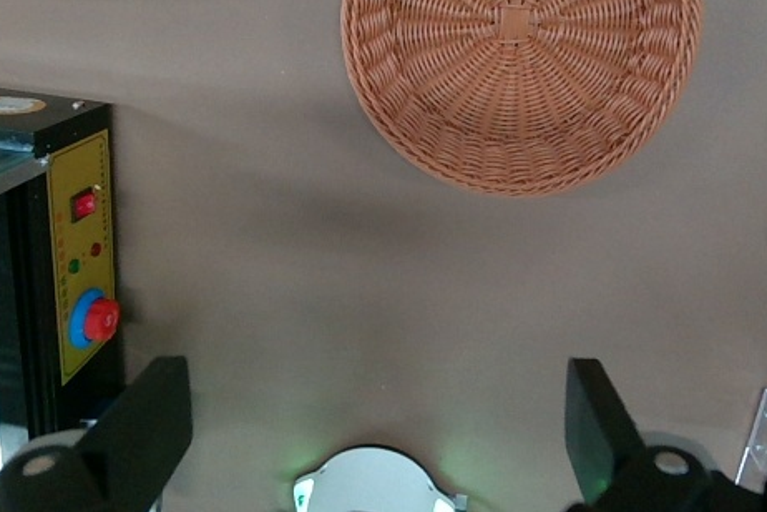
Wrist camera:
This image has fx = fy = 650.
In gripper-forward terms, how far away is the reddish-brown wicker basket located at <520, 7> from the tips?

Something like 16.6 in.

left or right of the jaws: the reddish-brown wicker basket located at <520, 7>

Right for the reddish-brown wicker basket located at <520, 7>.

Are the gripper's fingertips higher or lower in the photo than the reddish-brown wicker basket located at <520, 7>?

The gripper's fingertips are lower in the photo.

